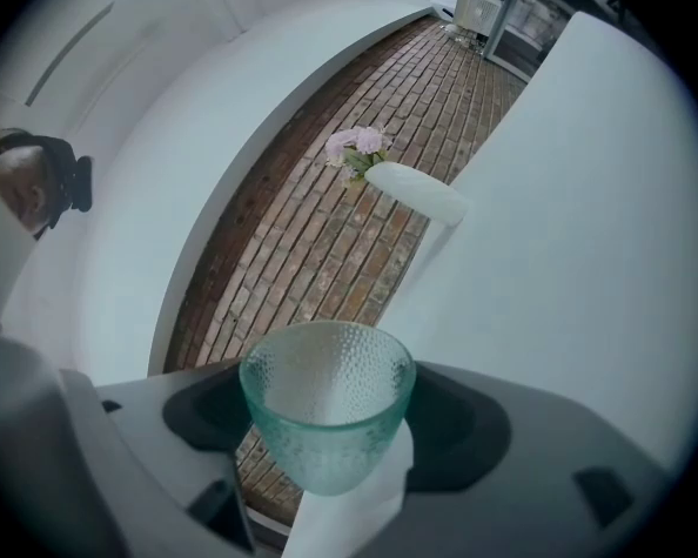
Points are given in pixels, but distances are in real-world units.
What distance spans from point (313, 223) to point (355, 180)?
0.27 meters

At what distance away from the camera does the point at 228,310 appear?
565mm

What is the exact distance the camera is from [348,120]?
58.9 cm

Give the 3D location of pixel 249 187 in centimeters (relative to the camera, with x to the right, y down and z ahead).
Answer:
(-38.7, -36.5, 59.0)

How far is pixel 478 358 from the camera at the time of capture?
12.1 cm

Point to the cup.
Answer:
[327, 405]

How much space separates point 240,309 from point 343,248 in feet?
1.40

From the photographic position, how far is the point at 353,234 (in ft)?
1.83

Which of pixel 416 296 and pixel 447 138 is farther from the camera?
pixel 447 138

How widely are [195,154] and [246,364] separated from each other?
874mm

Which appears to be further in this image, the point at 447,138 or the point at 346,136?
the point at 447,138

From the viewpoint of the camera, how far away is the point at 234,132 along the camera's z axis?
463mm

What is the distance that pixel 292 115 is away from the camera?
55.7 centimetres

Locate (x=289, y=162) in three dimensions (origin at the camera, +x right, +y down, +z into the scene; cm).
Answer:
(-22.3, -45.4, 58.9)

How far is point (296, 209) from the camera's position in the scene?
57.5 cm

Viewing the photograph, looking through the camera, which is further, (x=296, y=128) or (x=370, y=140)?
(x=296, y=128)

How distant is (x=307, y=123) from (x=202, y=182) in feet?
1.61

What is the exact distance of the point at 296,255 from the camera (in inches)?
22.26
